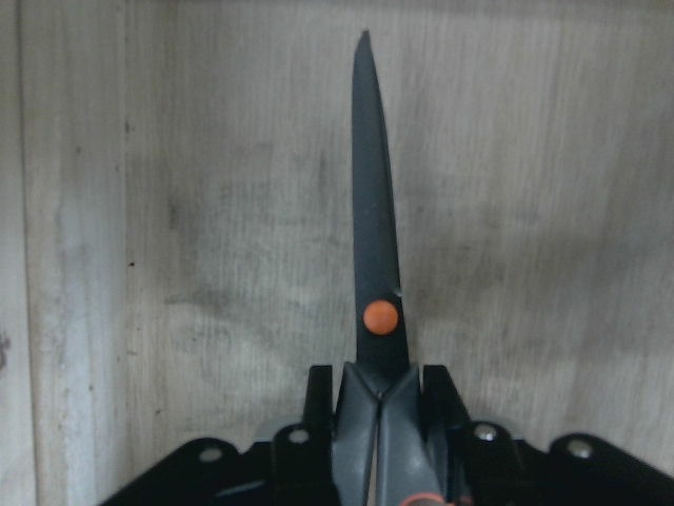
i need the depth for the spot at pixel (480, 185)
(in mm)
=> 156
How far is the spot at pixel (341, 108) from where the picture was taken, in mm?
=> 151
Could you estimate how far the spot at pixel (160, 337) is from the camera, in mm?
=> 163
distance from the spot at pixel (374, 174) to the spot at pixel (539, 44), in mm?
=> 64
Estimate, in the real 3D scene, the distance from the spot at pixel (415, 35) to the spot at pixel (164, 39). (in mm)
=> 75
What's the depth to the spot at pixel (415, 35), in mm?
=> 147
How much distance separates the camera from the spot at pixel (539, 44), in mm?
=> 149
